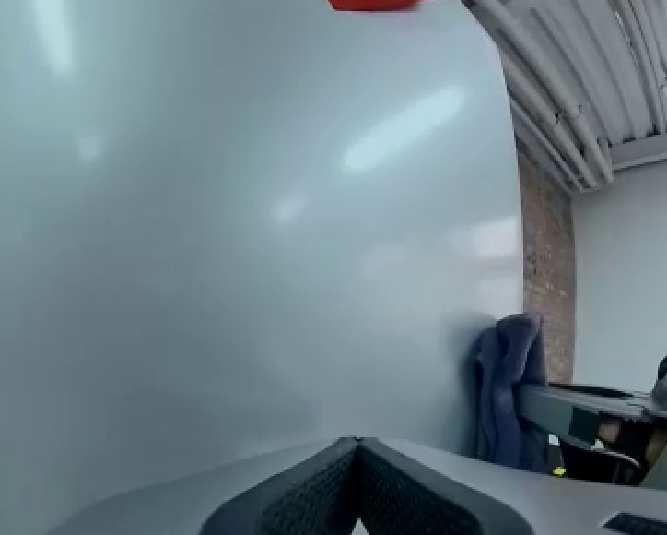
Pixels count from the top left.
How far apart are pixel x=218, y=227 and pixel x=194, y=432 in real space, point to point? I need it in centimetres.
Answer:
8.4 cm
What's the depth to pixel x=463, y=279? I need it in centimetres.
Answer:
19.4 cm
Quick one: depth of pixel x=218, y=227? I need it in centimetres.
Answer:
11.2 cm
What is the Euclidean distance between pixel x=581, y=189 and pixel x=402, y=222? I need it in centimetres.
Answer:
304.6 cm
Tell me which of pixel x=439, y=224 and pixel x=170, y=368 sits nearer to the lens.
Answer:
Pixel x=170, y=368
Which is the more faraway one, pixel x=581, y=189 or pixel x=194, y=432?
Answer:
Pixel x=581, y=189
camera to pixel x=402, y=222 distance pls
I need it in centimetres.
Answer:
16.6 cm
